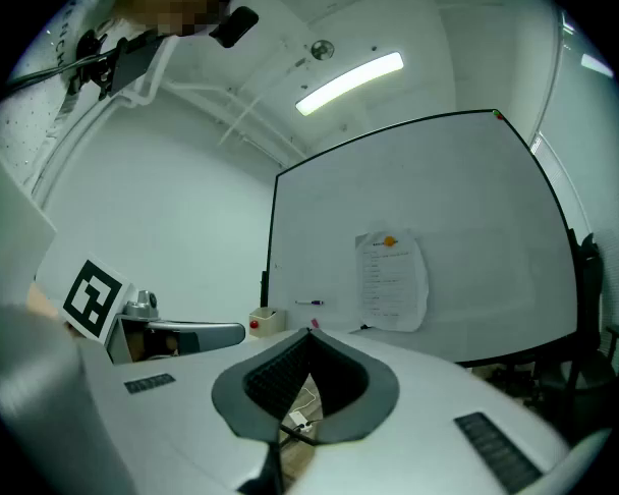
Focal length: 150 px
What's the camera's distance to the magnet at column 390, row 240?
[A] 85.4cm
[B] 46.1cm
[B] 46.1cm
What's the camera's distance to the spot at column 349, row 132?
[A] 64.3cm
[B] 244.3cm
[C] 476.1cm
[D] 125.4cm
[B] 244.3cm
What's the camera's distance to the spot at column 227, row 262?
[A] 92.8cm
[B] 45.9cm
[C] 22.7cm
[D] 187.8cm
[D] 187.8cm
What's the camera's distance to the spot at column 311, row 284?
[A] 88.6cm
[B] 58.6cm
[B] 58.6cm
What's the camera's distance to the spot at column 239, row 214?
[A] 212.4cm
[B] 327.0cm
[A] 212.4cm
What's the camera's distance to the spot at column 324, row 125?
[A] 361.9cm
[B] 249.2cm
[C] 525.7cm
[B] 249.2cm
